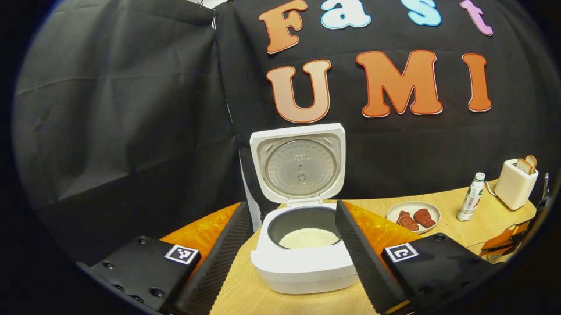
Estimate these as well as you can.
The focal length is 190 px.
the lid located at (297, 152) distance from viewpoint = 0.46 metres
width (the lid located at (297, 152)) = 0.23 metres
